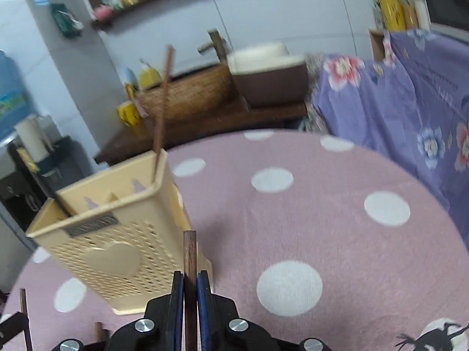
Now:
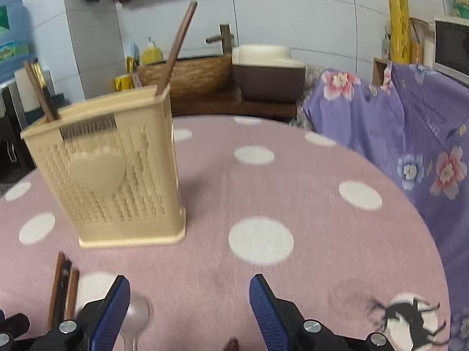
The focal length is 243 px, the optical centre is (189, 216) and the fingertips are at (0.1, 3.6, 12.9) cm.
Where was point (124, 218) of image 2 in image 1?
[151, 291]
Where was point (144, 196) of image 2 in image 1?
[165, 273]
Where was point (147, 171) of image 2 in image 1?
[162, 254]
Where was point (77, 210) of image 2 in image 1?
[104, 289]
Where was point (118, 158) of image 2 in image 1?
[129, 247]
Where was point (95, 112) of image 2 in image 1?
[94, 211]
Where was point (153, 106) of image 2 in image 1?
[151, 198]
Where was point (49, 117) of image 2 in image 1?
[52, 206]
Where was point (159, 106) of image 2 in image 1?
[157, 195]
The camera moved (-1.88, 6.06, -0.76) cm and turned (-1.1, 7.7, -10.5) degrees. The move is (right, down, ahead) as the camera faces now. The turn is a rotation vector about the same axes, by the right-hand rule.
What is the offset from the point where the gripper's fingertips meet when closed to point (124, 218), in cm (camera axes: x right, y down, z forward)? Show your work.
Match in image 1: (151, 291)
Lens distortion: small
Corrected for the turn = (151, 291) rotated by (1.1, -7.7, 10.5) degrees = (104, 277)
Disparity in y = 277 - 218 = 59 px
Pixels from centre = 277 - 216 = 61 px
Depth = (focal length · move down - pixels from centre · move ahead) / disparity = (243 · 6.06 - 61 · (-0.76)) / 59 = (1472.58 - (-46.36)) / 59 = 1518.94 / 59 = 25.7 cm
Right of the camera ≈ -7.2 cm
Down from the camera ≈ 0.2 cm
From the fingertips = (right, down, depth) - fingertips = (-7.2, 0.2, 25.7) - (0.1, 3.6, 12.9) = (-7.3, -3.4, 12.8) cm
Between the fingers? no
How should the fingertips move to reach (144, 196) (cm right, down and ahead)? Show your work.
Match in image 1: (165, 273)
Lens distortion: small
Corrected for the turn = (165, 273) rotated by (1.1, -7.7, 10.5) degrees = (122, 261)
Disparity in y = 261 - 196 = 65 px
Pixels from centre = 261 - 216 = 45 px
Depth = (focal length · move down - pixels from centre · move ahead) / disparity = (243 · 6.06 - 45 · (-0.76)) / 65 = (1472.58 - (-34.2)) / 65 = 1506.78 / 65 = 23.2 cm
Right of the camera = (x - centre x) · depth / focal length = (144 - 189) · 23.2 / 243 = -4.3 cm
Down from the camera = (y - centre y) · depth / focal length = (196 - 216) · 23.2 / 243 = -1.9 cm
From the fingertips = (right, down, depth) - fingertips = (-4.3, -1.9, 23.2) - (0.1, 3.6, 12.9) = (-4.4, -5.5, 10.3) cm
Between the fingers? no
